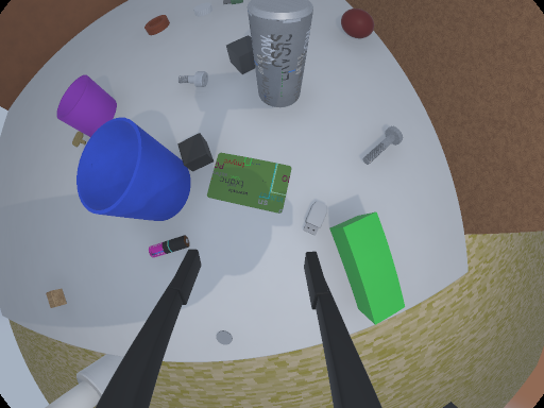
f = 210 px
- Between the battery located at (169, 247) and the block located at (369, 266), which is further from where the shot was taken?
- the battery
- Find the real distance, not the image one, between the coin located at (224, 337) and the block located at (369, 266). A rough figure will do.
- about 176 mm
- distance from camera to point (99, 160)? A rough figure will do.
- about 154 mm
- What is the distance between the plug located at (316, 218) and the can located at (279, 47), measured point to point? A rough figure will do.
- about 165 mm
